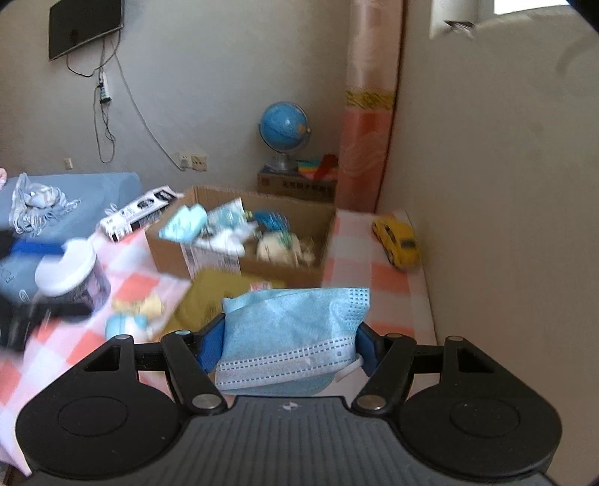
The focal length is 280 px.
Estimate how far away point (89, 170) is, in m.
1.49
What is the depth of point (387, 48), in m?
0.59
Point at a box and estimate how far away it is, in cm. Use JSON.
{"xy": [240, 262], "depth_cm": 30.1}
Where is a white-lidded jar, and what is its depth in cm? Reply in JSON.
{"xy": [71, 273], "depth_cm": 25.9}
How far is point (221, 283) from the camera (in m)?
0.27
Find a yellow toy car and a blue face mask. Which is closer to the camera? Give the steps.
Yellow toy car: pixel (399, 243), depth ≈ 38.4 cm
Blue face mask: pixel (296, 329), depth ≈ 11.4 cm
Comparison: 11.4 < 38.4
Answer: blue face mask
